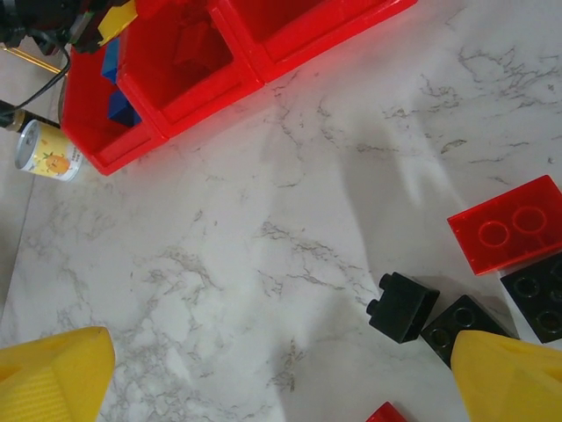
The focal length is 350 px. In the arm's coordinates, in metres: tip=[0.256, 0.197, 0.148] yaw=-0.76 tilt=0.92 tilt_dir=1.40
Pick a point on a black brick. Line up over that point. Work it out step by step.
Black brick: at (403, 306)
Going straight down, the gripper lands at: (404, 334)
Gap right in the image ≈ 0.000 m
Gap up in the image ≈ 0.014 m
Image right, in the arm's axes = (cos(yaw), sin(yaw)) = (cos(-0.76), sin(-0.76)) = (0.725, -0.689)
Image up, in the arm's axes = (-sin(yaw), cos(yaw)) = (0.689, 0.725)
Move = gap right × image right + gap up × image up = 0.000 × (0.725, -0.689) + 0.014 × (0.689, 0.725) = (0.010, 0.010) m
New position = tip + move = (0.256, 0.197) + (0.010, 0.010) = (0.266, 0.207) m
Distance to move = √(0.010² + 0.010²) = 0.014 m
Lined up already (within 0.02 m)? 0.014 < 0.02, so yes
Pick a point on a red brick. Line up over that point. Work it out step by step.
Red brick: at (509, 236)
Going straight down, the gripper lands at: (404, 334)
Gap right in the image ≈ 0.051 m
Gap up in the image ≈ 0.046 m
Image right, in the arm's axes = (cos(yaw), sin(yaw)) = (cos(-0.76), sin(-0.76)) = (0.725, -0.689)
Image up, in the arm's axes = (-sin(yaw), cos(yaw)) = (0.689, 0.725)
Move = gap right × image right + gap up × image up = 0.051 × (0.725, -0.689) + 0.046 × (0.689, 0.725) = (0.069, -0.002) m
New position = tip + move = (0.256, 0.197) + (0.069, -0.002) = (0.325, 0.195) m
Distance to move = √(0.069² + (-0.002)²) = 0.069 m
Lined up already (within 0.02 m)? 0.069 ≥ 0.02, so no
